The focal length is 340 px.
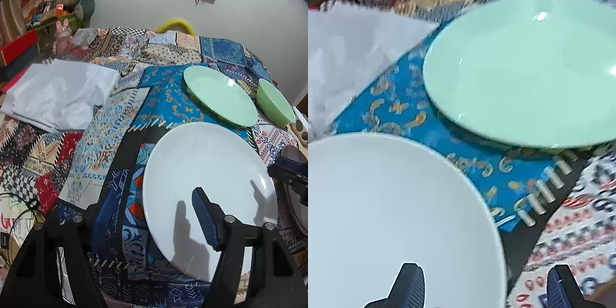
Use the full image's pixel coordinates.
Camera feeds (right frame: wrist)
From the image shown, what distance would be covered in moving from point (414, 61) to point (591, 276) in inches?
8.57

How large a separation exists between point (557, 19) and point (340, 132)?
0.20 metres

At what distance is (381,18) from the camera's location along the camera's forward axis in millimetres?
572

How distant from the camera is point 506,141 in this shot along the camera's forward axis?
7.46 inches

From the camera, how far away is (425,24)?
548mm

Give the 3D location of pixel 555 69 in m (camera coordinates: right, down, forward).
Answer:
(0.067, -0.064, 0.238)

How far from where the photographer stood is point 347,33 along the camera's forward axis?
60.4 cm

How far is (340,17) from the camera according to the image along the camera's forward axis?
2.064 ft

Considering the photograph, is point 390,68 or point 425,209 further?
point 390,68

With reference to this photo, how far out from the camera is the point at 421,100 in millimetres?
244

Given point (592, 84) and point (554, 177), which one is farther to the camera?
point (592, 84)

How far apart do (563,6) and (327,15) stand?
55.1 centimetres

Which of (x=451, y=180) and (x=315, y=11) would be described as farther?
(x=315, y=11)

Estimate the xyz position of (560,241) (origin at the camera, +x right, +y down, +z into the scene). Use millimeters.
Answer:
(47, 41, 153)

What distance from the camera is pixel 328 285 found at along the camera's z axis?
0.17m

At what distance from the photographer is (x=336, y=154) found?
209mm

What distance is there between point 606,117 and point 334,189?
0.17 meters
